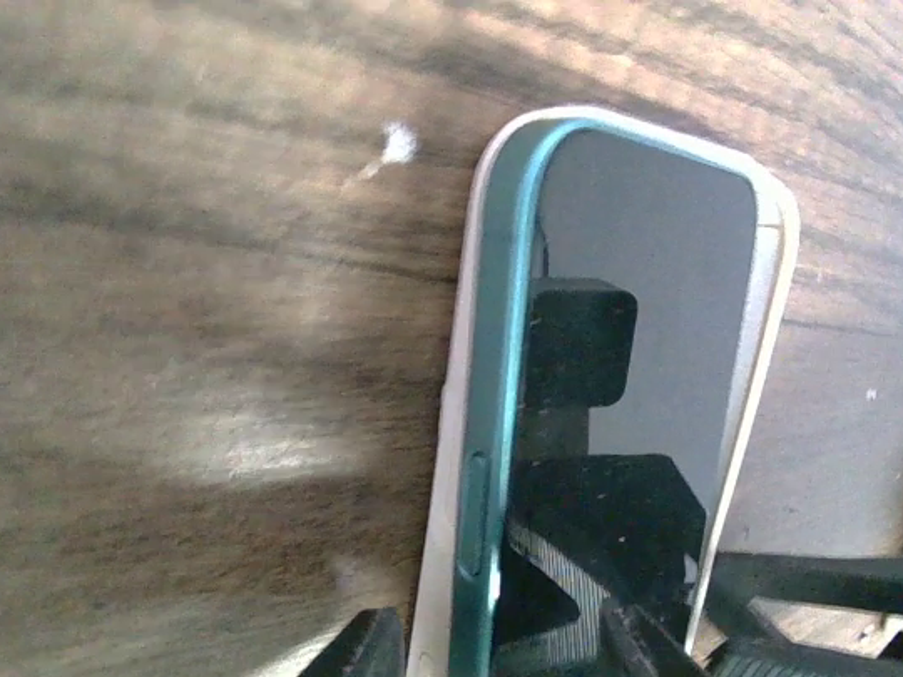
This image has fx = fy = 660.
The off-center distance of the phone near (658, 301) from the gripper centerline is 26 millimetres right.
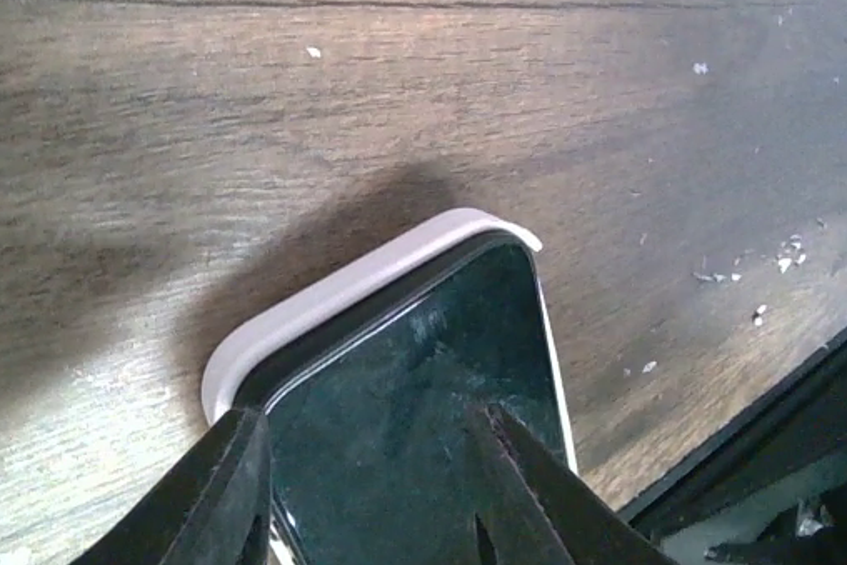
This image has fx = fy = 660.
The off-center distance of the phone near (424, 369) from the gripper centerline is 11 millimetres right.
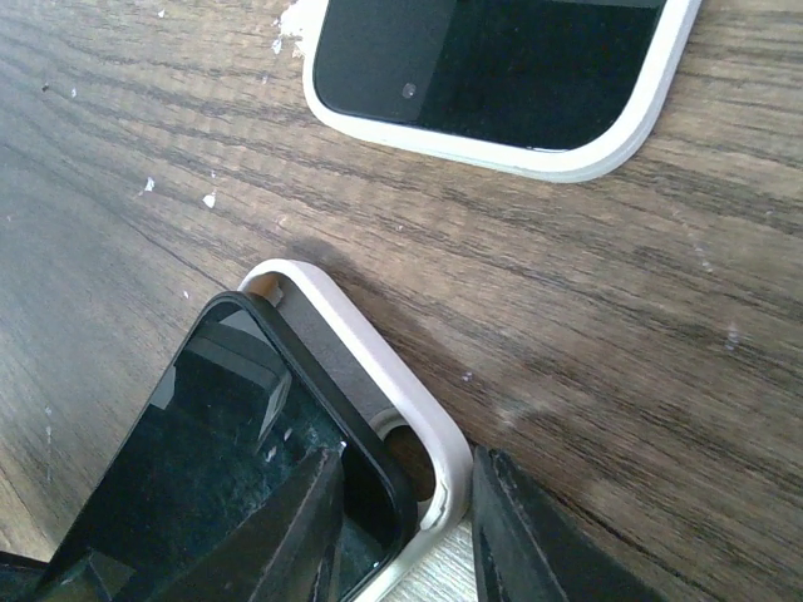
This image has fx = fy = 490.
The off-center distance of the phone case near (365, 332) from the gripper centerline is 9 millimetres left.
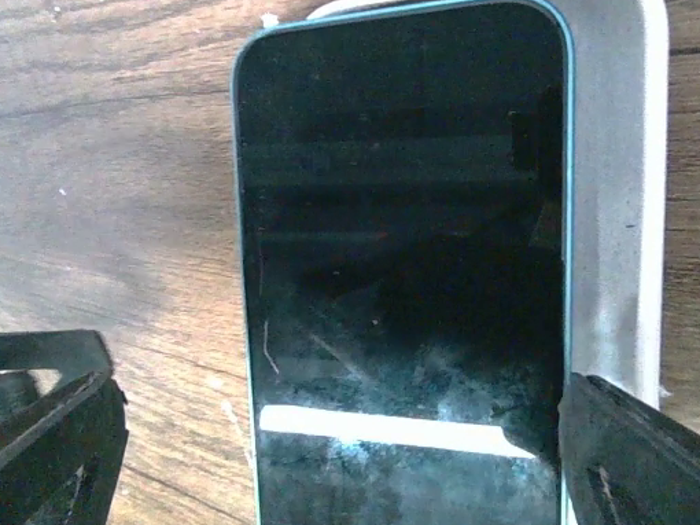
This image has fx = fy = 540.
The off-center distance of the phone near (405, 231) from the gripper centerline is 13 millimetres right.
